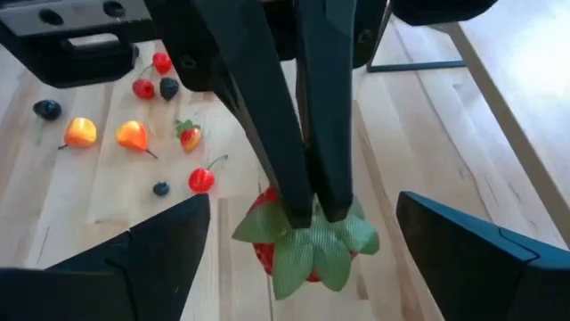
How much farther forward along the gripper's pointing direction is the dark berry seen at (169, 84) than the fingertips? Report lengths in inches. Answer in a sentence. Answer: The gripper's remaining advance to be level with the dark berry seen at (169, 84) is 10 in.
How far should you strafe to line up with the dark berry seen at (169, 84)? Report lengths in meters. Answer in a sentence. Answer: Measured sideways from the fingers, the position of the dark berry seen at (169, 84) is 0.15 m left.
